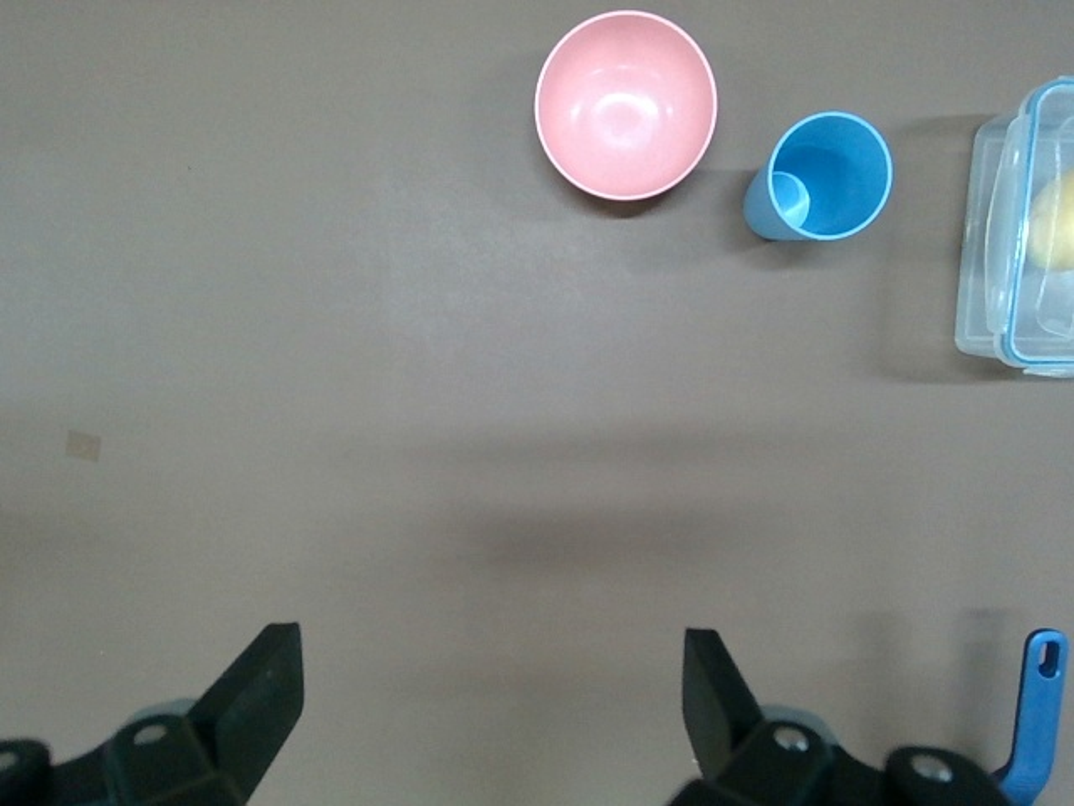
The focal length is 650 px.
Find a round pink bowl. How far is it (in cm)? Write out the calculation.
Position in the image: (625, 108)
Opposite edges: (560, 171), (692, 39)
Apparent size = √((692 - 560)² + (171 - 39)²) = 187 px
Real size ≈ 13.5 cm
Distance = focal length × real size / apparent size = 650 × 13.5 / 187 = 46.9 cm
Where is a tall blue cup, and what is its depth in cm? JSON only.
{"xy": [823, 188], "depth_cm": 51.0}
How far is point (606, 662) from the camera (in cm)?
58.4
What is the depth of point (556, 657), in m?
0.584
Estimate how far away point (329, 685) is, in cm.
59.1
